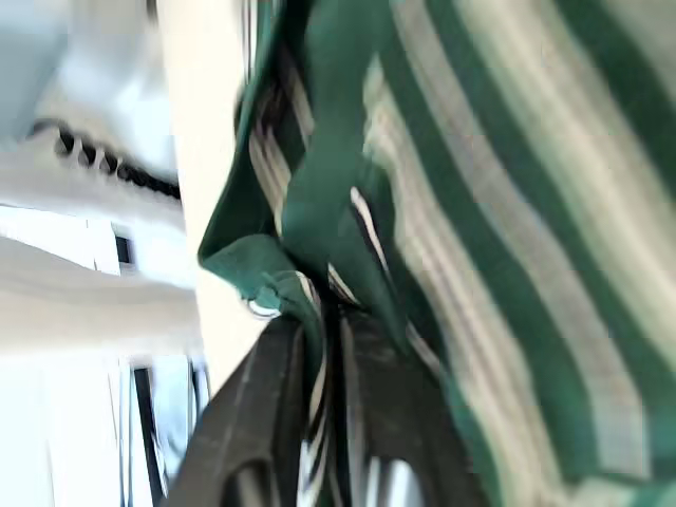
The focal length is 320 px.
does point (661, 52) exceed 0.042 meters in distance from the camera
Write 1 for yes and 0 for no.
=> 1
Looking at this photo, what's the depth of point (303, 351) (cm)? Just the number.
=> 7.4
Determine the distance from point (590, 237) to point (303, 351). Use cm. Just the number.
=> 7.7
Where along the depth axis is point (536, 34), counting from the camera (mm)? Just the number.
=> 83
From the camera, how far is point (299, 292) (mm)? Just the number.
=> 82
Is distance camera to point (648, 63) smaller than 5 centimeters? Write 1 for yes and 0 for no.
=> 0
